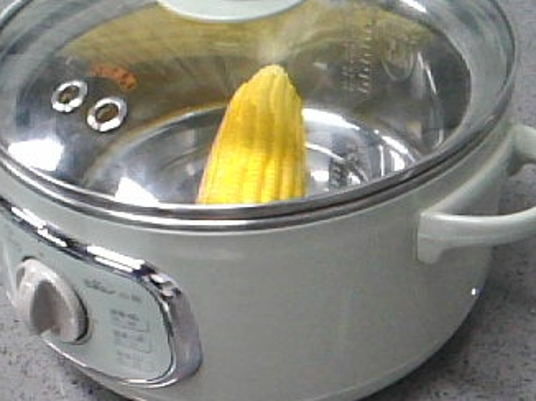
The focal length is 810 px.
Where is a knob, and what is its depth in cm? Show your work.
Position in the image: (46, 301)
Opposite edges: (20, 267), (75, 340)
Size in the image = sqrt((75 - 20)^2 + (340 - 267)^2) = 91 px
Actual size: about 3.9 cm
Depth = focal length * actual size / size in the image = 810 * 3.9 / 91 = 34.7 cm
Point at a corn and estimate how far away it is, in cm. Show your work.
Position in the image: (255, 165)
Opposite edges: (217, 133), (304, 133)
Size in the image = 304 - 217 = 87 px
Actual size: about 4.4 cm
Depth = focal length * actual size / size in the image = 810 * 4.4 / 87 = 41.0 cm
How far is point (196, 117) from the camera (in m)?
0.452
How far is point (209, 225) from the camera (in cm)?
28.7
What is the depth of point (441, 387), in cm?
39.9
